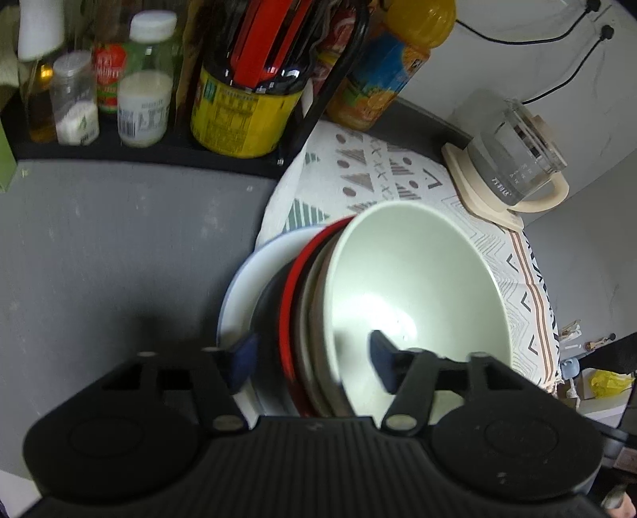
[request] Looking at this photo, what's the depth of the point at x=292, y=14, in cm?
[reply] About 16.3 cm
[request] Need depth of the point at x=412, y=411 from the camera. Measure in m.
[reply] About 0.065 m
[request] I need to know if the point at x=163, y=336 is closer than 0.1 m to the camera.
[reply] Nope
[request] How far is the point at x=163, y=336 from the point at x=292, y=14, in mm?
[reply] About 265 mm
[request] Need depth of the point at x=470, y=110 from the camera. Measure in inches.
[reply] About 18.8 in
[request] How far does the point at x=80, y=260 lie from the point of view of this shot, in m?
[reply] About 0.190 m
